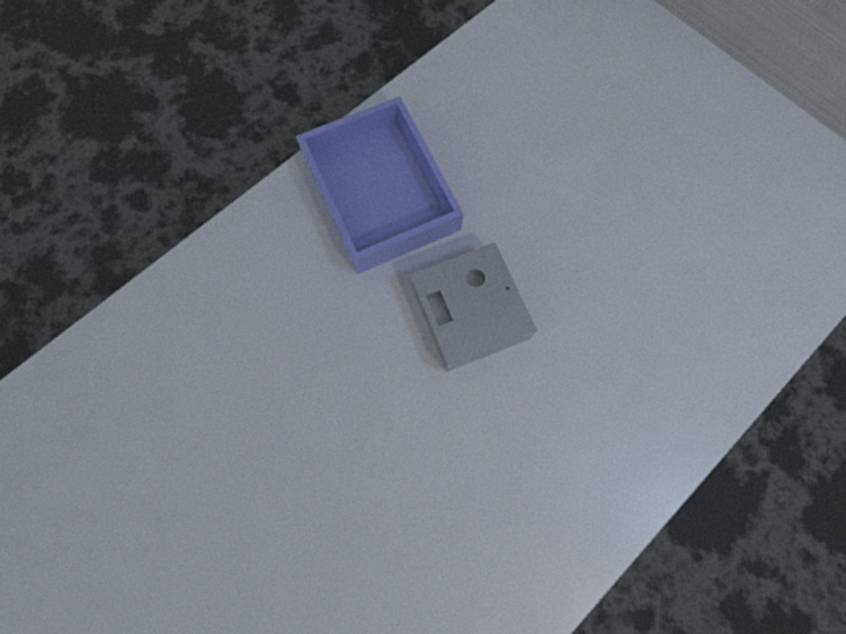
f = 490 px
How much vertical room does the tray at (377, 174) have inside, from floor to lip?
1.3 inches
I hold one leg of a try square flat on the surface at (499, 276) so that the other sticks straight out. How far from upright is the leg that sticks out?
0°
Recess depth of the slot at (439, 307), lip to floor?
0.7 inches
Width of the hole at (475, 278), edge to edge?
0.8 inches
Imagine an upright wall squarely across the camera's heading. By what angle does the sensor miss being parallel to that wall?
74°
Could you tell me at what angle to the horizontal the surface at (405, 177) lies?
0°
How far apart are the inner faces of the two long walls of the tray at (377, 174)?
4.7 inches
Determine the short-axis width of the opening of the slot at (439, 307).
0.7 inches
